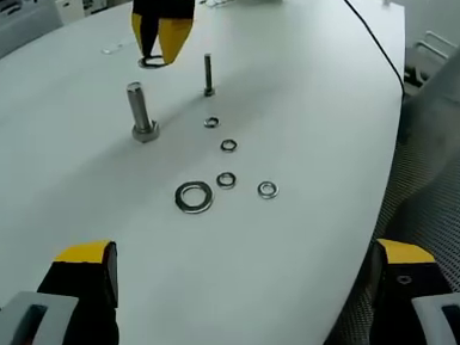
the loose washer at column 192, row 197 grasp width (m) = 0.036
